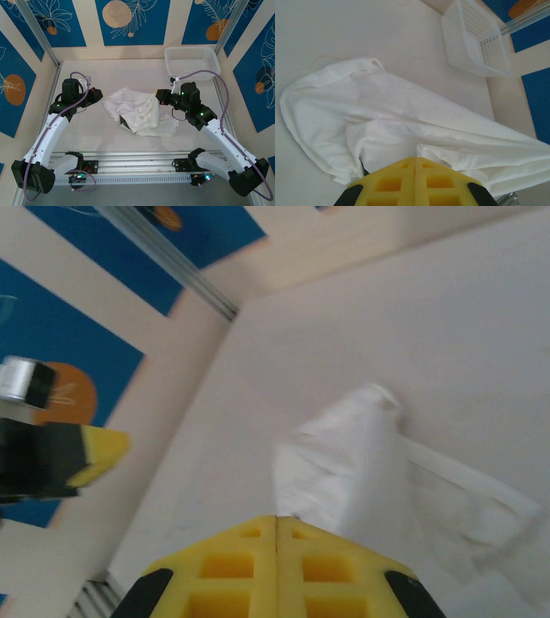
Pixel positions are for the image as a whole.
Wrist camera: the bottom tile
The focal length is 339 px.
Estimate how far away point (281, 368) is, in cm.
62.8
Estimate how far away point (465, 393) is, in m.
0.377
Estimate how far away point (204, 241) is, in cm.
73.1
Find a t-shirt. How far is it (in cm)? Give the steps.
Pixel: (353, 456)
Edge pixels: (299, 427), (483, 566)
Span in pixels = √((483 − 299)² + (566 − 427)²) = 231 px
True span ≈ 28.6 cm
Depth = focal length × true span / span in pixels = 339 × 28.6 / 231 = 42.0 cm
